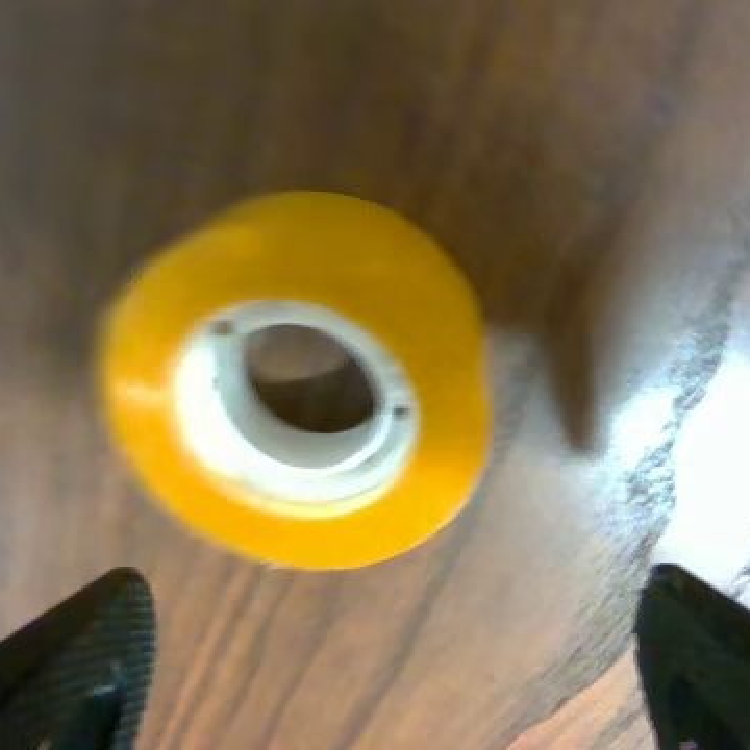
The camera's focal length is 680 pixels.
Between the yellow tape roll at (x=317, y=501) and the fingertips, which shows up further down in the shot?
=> The fingertips are further down in the shot.
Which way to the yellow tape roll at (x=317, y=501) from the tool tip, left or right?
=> Left, as far as I can tell.
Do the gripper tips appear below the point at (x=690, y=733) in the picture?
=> No.
